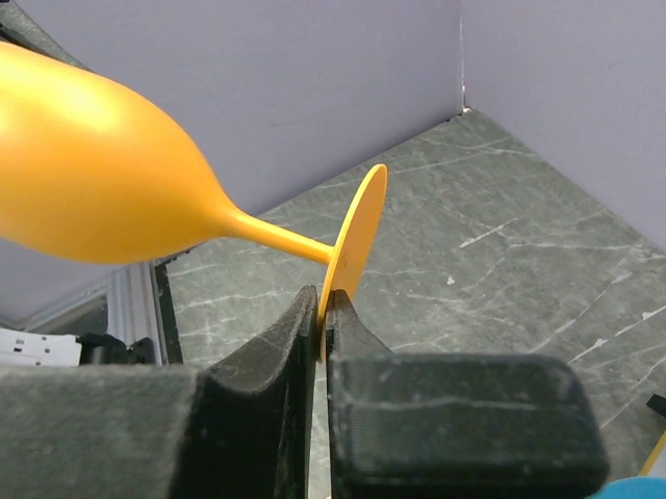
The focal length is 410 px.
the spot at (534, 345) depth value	53.5 centimeters
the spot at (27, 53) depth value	15.3 centimeters
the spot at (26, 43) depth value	18.7 centimeters
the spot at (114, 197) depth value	14.6 centimeters
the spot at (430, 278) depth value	63.4 centimeters
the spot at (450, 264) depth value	64.0 centimeters
